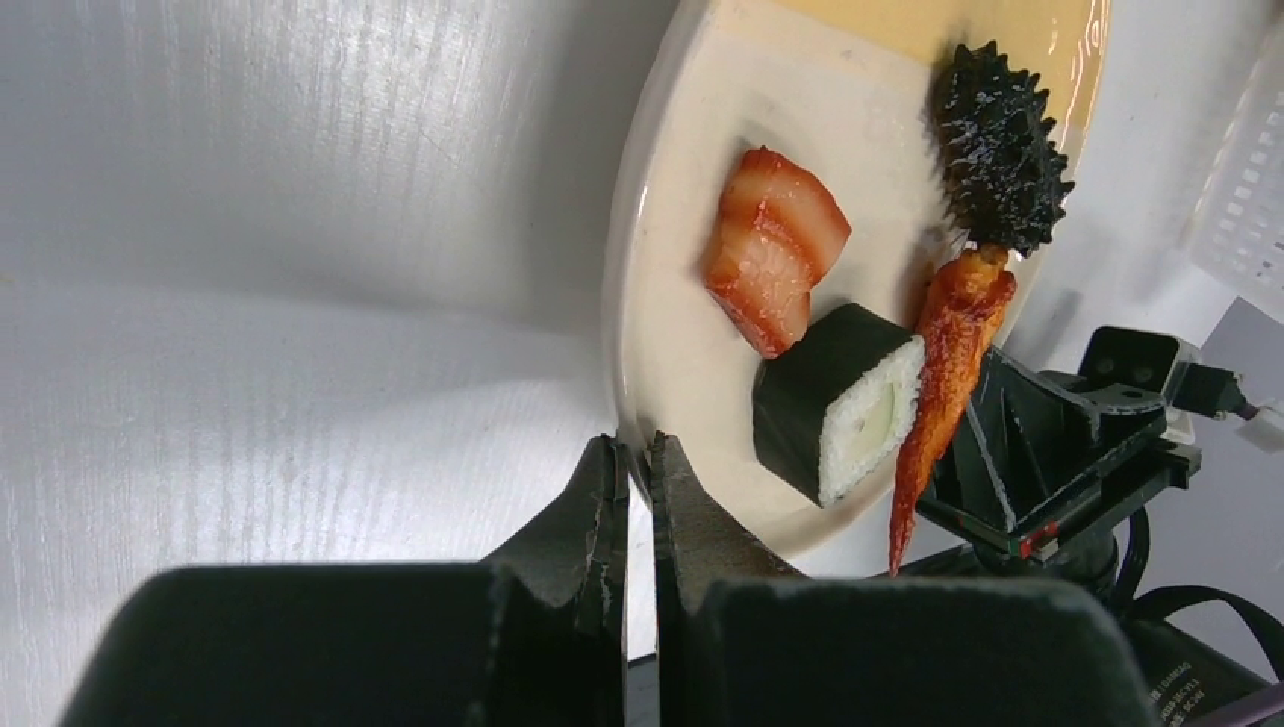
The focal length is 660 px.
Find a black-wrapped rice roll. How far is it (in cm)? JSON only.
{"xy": [836, 393], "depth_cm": 15.7}
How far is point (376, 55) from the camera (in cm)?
10.8
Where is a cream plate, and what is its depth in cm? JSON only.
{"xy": [786, 74], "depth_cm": 14.2}
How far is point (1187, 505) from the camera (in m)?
0.640
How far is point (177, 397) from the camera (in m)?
0.117
